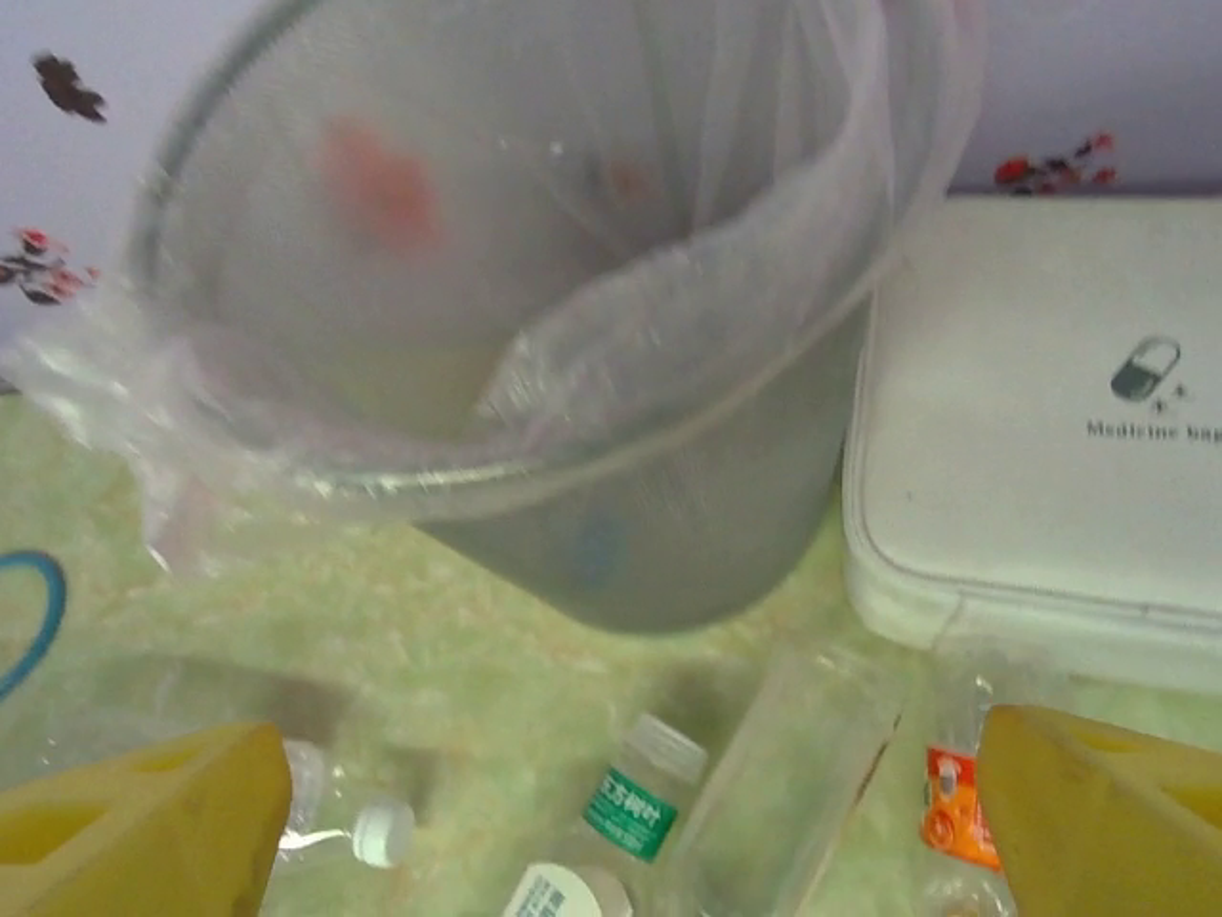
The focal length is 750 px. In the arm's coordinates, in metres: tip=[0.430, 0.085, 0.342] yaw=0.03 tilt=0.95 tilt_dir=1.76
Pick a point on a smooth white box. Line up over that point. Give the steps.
Smooth white box: at (1032, 438)
Where the gripper would land: (778, 831)
Error right in the picture ≈ 0.139 m
Error up in the picture ≈ 0.155 m
Picture right, in the arm's axes = (cos(yaw), sin(yaw)) = (cos(0.03), sin(0.03)) = (1.000, 0.030)
Picture up, in the arm's axes = (-sin(yaw), cos(yaw)) = (-0.030, 1.000)
Move = error right × picture right + error up × picture up = 0.139 × (1.000, 0.030) + 0.155 × (-0.030, 1.000) = (0.134, 0.159) m
Goal = tip + move = (0.430, 0.085) + (0.134, 0.159) = (0.564, 0.244) m
Length of the move = √(0.134² + 0.159²) = 0.208 m
Already lined up (within 0.02 m)? 0.208 ≥ 0.02, so no
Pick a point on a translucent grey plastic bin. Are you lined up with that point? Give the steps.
Translucent grey plastic bin: at (650, 526)
Where the gripper would land: (778, 831)
Error right in the picture ≈ -0.020 m
Error up in the picture ≈ 0.087 m
Picture right, in the arm's axes = (cos(yaw), sin(yaw)) = (cos(0.03), sin(0.03)) = (1.000, 0.030)
Picture up, in the arm's axes = (-sin(yaw), cos(yaw)) = (-0.030, 1.000)
Move = error right × picture right + error up × picture up = -0.020 × (1.000, 0.030) + 0.087 × (-0.030, 1.000) = (-0.023, 0.086) m
Goal = tip + move = (0.430, 0.085) + (-0.023, 0.086) = (0.407, 0.171) m
Length of the move = √((-0.023)² + 0.086²) = 0.089 m
Lined up (within 0.02 m)? 0.089 ≥ 0.02, so no
